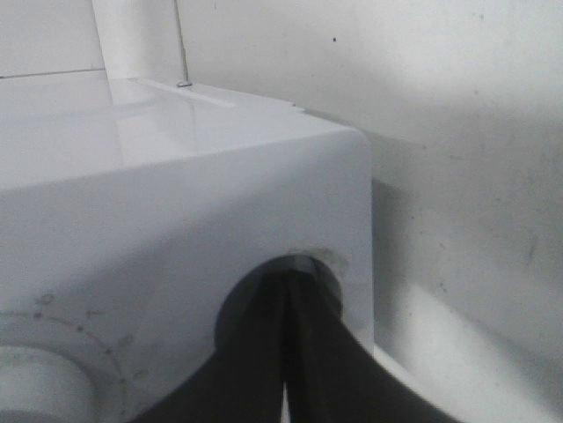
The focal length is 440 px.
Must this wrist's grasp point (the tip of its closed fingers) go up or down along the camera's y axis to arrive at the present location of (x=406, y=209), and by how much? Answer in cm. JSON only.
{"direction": "up", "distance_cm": 2.7}

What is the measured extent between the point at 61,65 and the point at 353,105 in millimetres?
820

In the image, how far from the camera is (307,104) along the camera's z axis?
6.65 inches

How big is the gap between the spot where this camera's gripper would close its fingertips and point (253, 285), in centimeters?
2.1

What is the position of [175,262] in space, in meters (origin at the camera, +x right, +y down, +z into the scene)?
(-0.022, 0.014, 0.093)

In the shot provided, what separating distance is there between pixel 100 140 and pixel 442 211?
91 mm

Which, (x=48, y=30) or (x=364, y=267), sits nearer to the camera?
(x=364, y=267)

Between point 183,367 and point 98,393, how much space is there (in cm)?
1.8

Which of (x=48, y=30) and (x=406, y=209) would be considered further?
(x=48, y=30)

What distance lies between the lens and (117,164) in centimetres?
8.8

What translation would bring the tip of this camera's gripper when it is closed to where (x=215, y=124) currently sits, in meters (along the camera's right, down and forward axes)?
(-0.019, -0.051, 0.003)

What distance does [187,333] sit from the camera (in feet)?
0.323

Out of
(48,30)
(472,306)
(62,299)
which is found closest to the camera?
(62,299)

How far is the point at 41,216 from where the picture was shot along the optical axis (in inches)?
3.16

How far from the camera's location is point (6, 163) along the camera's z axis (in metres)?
0.094

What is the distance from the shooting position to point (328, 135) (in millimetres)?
104

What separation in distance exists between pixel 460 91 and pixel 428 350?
0.076m

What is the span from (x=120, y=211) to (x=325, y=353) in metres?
0.047

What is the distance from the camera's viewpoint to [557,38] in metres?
0.081

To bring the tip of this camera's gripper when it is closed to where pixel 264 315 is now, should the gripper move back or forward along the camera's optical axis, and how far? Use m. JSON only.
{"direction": "back", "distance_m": 0.027}

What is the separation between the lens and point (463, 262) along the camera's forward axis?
11.2 centimetres

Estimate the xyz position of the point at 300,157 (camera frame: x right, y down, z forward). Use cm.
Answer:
(0.4, -0.9, 10.1)

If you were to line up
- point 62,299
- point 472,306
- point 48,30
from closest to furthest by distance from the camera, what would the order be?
point 62,299 < point 472,306 < point 48,30

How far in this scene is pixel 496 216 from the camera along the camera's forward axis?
10.0 cm

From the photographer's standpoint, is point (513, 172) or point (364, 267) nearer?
point (513, 172)

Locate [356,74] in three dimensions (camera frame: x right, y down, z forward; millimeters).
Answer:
(23, -37, 138)

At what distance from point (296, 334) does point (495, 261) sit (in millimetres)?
50
